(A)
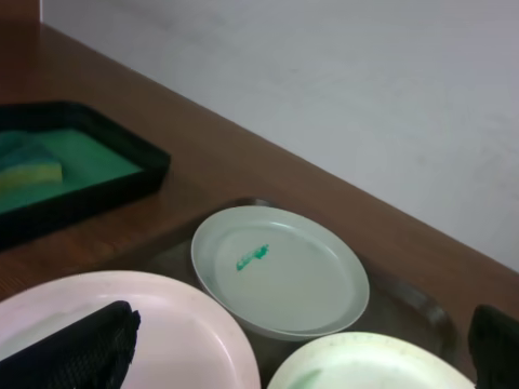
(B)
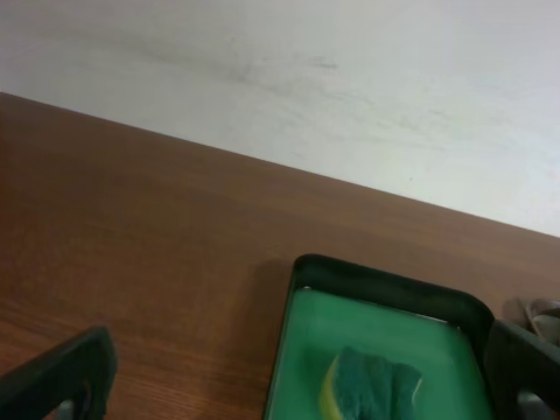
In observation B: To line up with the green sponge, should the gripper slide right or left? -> right
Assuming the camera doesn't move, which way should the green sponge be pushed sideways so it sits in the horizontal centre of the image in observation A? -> right
